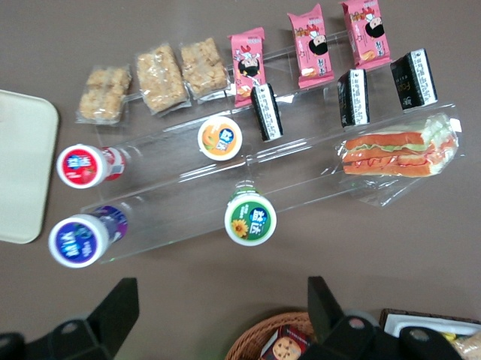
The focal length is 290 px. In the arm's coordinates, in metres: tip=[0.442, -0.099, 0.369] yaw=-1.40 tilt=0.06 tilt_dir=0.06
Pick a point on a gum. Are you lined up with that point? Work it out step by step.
Gum: at (251, 217)
Spot straight below the gripper: (234, 221)
Error right in the picture ~ 0.018 m
Error up in the picture ~ 0.003 m
Picture right, in the arm's axes = (cos(yaw), sin(yaw)) = (cos(-1.40), sin(-1.40)) = (0.170, -0.985)
Picture up, in the arm's axes = (-sin(yaw), cos(yaw)) = (0.985, 0.170)
Move = error right * picture right + error up * picture up = 0.018 * (0.170, -0.985) + 0.003 * (0.985, 0.170) = (0.006, -0.017) m
Goal = tip + move = (0.442, -0.099) + (0.006, -0.017) = (0.448, -0.116) m
Distance to move = sqrt(0.006**2 + (-0.017)**2) = 0.018 m
Lined up (within 0.02 m)? 0.018 < 0.02, so yes
